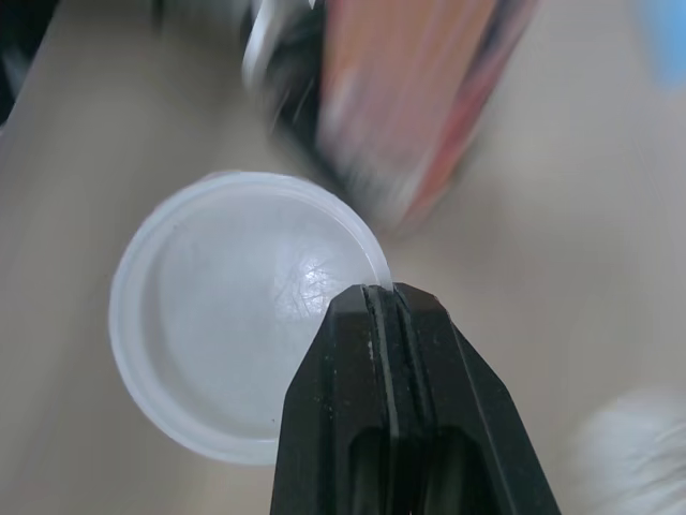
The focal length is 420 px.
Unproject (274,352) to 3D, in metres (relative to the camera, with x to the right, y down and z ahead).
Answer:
(-0.018, 0.024, 0.106)

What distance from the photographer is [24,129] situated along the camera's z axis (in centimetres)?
23.2

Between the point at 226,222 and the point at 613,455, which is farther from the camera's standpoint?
the point at 613,455

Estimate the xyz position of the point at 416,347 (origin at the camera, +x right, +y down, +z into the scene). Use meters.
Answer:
(0.011, 0.014, 0.067)

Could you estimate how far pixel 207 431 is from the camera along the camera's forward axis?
0.097m

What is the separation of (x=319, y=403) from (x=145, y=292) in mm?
59

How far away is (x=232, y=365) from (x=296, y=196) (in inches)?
1.76

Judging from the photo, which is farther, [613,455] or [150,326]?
[613,455]

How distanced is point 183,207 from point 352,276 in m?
0.045

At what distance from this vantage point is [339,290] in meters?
0.109

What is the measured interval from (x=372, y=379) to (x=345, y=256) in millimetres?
49

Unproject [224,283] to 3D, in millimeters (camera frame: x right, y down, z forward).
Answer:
(-31, 7, 105)

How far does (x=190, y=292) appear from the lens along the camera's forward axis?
0.103m

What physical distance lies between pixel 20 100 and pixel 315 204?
24.1 cm

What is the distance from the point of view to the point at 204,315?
0.341ft

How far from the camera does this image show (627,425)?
0.183 m

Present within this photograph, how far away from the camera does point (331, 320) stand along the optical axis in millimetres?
75

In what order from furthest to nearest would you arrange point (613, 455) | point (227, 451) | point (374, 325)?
point (613, 455), point (227, 451), point (374, 325)

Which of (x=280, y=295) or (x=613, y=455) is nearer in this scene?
(x=280, y=295)

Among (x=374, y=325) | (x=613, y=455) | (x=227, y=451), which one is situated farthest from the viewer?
(x=613, y=455)

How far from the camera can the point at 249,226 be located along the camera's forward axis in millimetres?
105

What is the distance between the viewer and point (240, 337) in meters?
0.105

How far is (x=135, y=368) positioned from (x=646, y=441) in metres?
0.207
